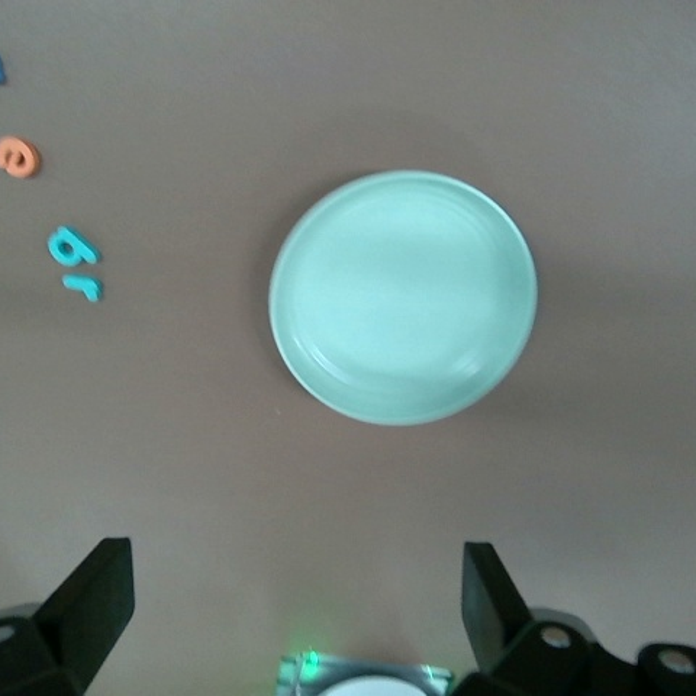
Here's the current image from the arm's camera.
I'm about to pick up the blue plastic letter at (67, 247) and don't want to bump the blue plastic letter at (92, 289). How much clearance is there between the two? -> 0.009 m
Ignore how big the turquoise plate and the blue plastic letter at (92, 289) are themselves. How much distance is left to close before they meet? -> 0.131 m
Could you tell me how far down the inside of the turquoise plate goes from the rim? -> 0.022 m
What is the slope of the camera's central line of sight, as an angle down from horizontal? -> 66 degrees
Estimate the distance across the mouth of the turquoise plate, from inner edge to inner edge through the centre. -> 0.191 m
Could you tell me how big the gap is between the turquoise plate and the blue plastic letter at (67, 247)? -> 0.131 m
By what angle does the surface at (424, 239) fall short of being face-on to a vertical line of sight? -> 3 degrees
